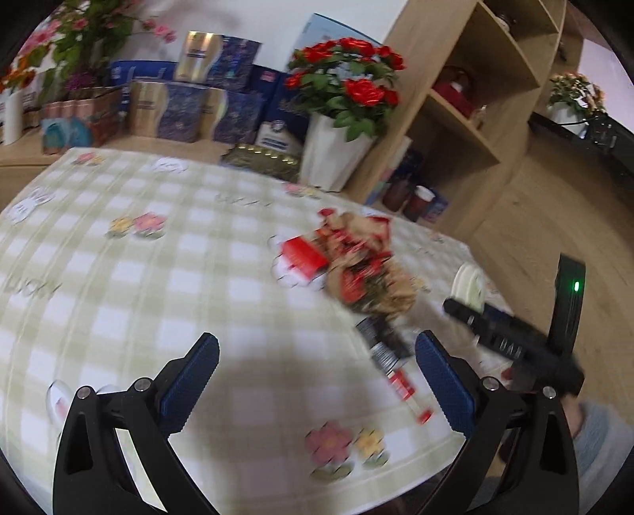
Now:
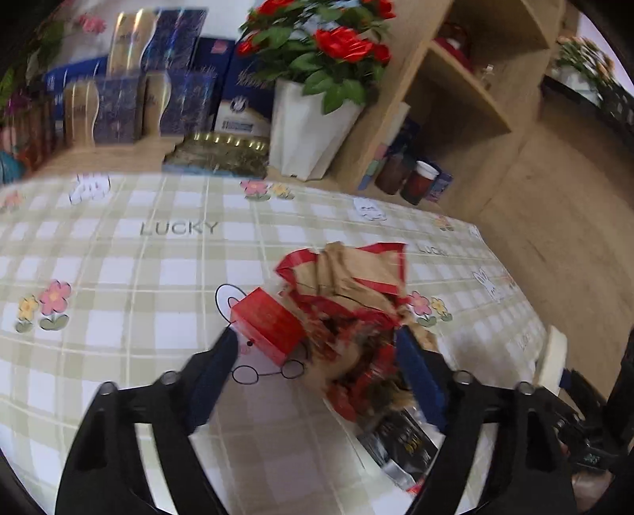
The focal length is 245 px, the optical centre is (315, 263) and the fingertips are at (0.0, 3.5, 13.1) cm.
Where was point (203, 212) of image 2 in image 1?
[260, 195]
